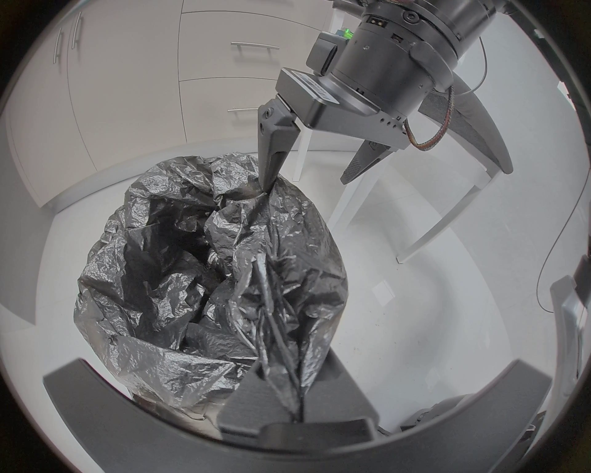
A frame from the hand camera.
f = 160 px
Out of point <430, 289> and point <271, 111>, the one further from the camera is point <430, 289>.
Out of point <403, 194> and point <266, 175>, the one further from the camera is point <403, 194>.
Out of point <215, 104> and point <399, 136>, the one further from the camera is point <215, 104>.
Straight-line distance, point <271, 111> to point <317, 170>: 69 centimeters.
